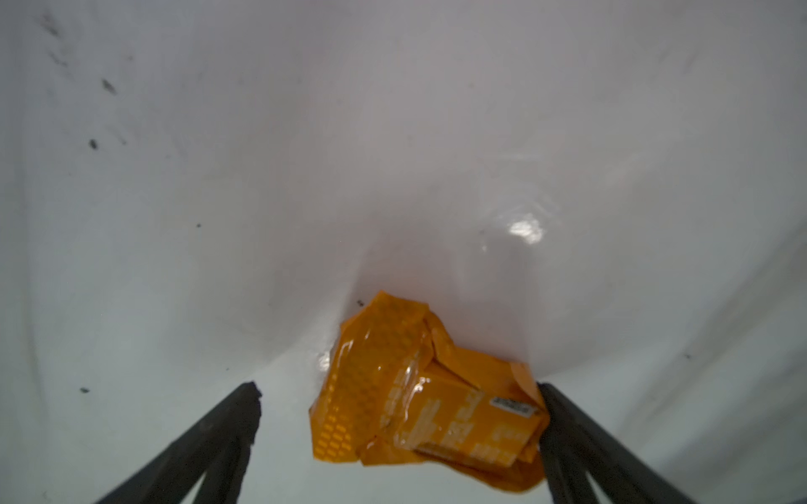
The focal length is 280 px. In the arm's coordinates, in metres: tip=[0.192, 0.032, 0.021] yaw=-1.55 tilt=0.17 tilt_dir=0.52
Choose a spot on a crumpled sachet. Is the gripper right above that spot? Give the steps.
Crumpled sachet: pixel (371, 371)
Where the gripper would land: (389, 399)
Error right in the image ≈ -0.005 m
Error up in the image ≈ 0.014 m
Image right, in the arm's axes = (cos(yaw), sin(yaw)) = (cos(-1.55), sin(-1.55)) = (0.021, -1.000)
Image up, in the arm's axes = (-sin(yaw), cos(yaw)) = (1.000, 0.021)
Move = error right × image right + error up × image up = -0.005 × (0.021, -1.000) + 0.014 × (1.000, 0.021) = (0.014, 0.005) m
Target = tip + move = (0.192, 0.032) + (0.014, 0.005) = (0.206, 0.037) m
Distance to move = √(0.014² + 0.005²) = 0.015 m
Lined up (within 0.02 m)? 0.015 < 0.02, so yes
